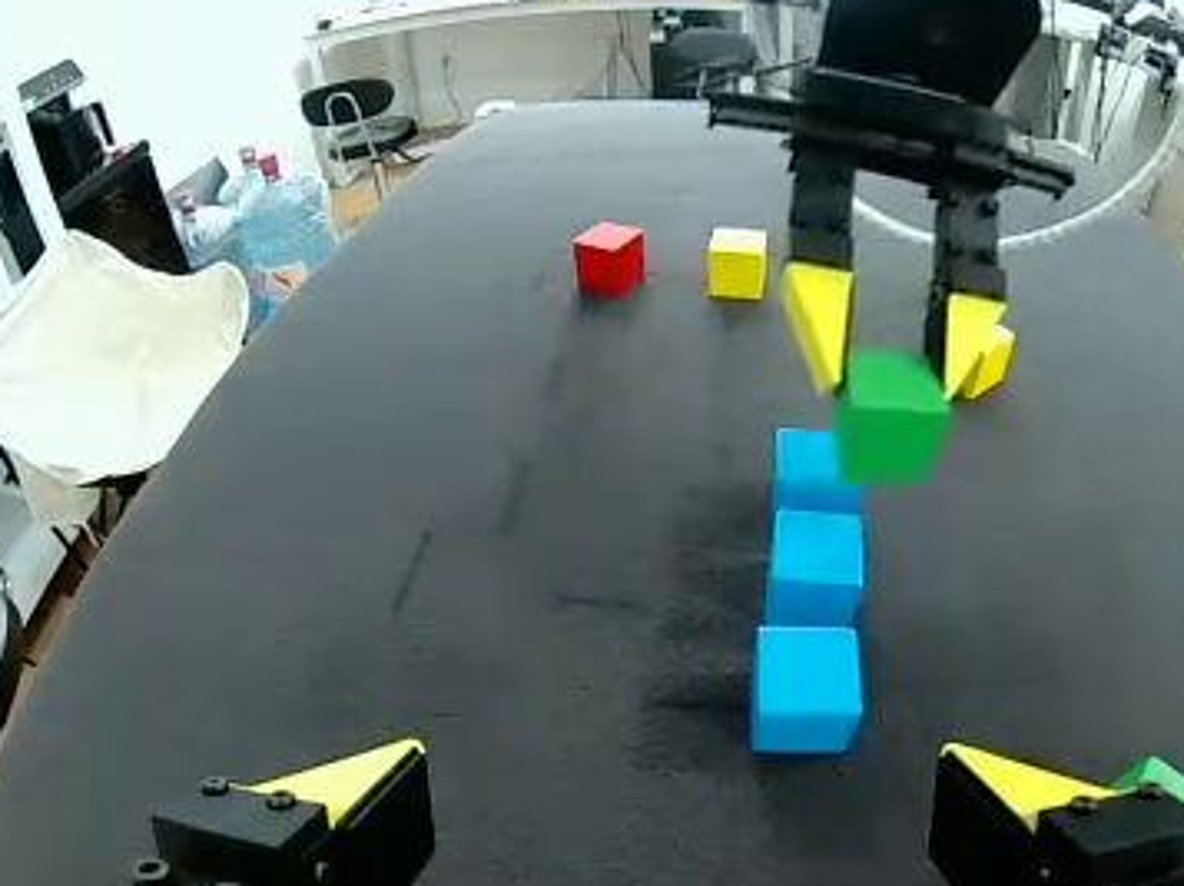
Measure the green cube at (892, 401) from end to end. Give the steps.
Actual size ≈ 4.1 cm
Opposite edges: (892, 353), (892, 479)
Size in pixels = 479 − 353 = 126 px
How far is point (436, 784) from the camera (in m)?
0.205
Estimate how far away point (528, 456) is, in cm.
30.5
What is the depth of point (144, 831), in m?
0.179
